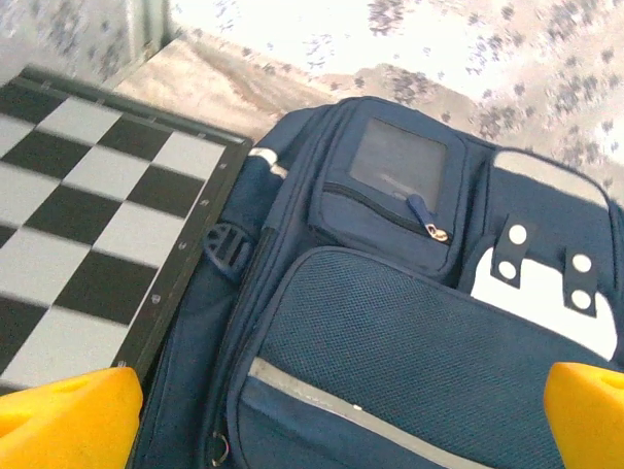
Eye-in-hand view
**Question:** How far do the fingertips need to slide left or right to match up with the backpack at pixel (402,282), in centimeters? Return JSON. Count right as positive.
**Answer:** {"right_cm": 4.4}

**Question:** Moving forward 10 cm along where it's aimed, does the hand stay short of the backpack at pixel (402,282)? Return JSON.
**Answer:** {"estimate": true}

